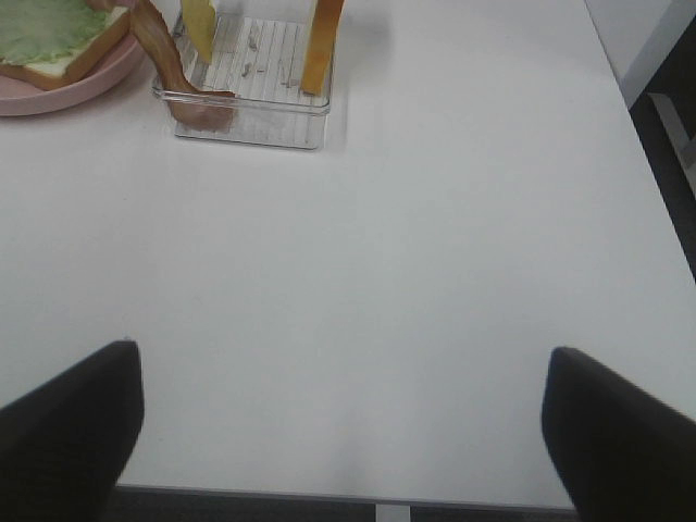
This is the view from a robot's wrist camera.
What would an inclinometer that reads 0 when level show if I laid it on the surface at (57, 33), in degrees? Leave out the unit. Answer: 2
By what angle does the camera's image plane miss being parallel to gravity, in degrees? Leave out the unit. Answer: 58
